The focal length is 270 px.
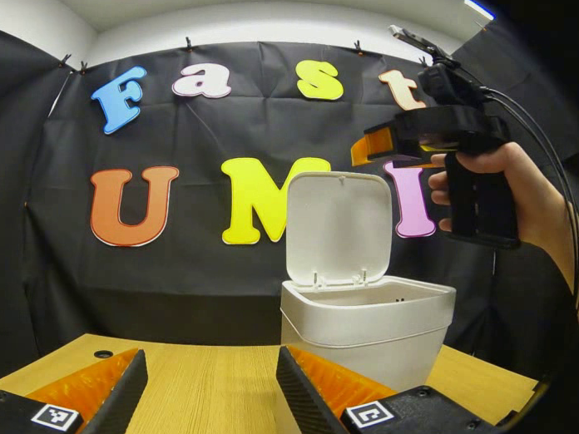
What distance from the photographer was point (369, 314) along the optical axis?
22.4 cm

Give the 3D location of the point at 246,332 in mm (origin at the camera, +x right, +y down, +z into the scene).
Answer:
(-107, 372, 685)

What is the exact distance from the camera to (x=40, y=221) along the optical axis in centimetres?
57.6

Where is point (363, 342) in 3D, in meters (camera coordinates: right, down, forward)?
(0.078, 0.129, 0.222)

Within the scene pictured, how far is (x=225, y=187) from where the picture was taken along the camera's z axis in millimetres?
807

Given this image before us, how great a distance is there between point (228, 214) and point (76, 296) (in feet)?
1.93

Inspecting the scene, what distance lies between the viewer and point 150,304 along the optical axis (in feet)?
2.12

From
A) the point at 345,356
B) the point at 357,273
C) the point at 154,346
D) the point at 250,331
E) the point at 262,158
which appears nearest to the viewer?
the point at 345,356

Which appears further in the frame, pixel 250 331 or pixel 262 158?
pixel 262 158

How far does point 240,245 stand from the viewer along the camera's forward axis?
76.5cm

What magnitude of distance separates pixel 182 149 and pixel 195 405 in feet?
2.74

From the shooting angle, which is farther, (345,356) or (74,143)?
(74,143)

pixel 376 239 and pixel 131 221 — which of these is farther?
pixel 131 221

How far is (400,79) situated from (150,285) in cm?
141.7

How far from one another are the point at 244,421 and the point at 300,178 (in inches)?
18.36

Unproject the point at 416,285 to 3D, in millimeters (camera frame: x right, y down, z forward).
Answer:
(195, 105, 352)

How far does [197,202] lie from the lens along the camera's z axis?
2.559ft

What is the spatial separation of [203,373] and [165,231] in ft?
1.58

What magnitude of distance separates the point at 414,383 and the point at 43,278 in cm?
101.3

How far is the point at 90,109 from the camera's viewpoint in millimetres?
780

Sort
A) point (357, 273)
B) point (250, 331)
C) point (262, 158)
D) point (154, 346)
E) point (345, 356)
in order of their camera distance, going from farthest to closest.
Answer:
point (262, 158), point (250, 331), point (154, 346), point (357, 273), point (345, 356)

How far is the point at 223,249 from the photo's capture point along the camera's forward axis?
0.75 metres

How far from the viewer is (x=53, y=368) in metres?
0.31
